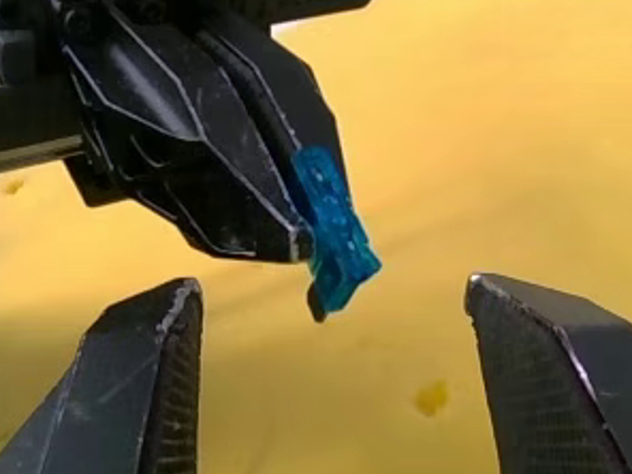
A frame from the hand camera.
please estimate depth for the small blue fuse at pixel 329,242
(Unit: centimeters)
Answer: 9.2 cm
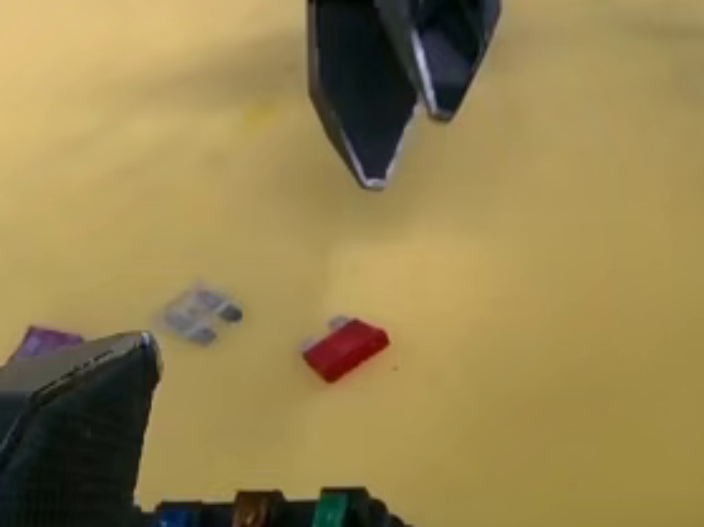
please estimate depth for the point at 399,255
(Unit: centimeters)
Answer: 27.7 cm
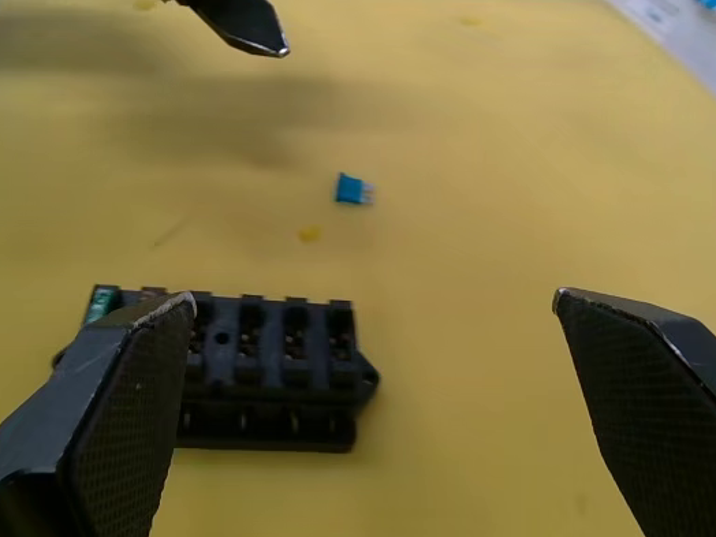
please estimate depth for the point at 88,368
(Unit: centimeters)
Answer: 6.5 cm
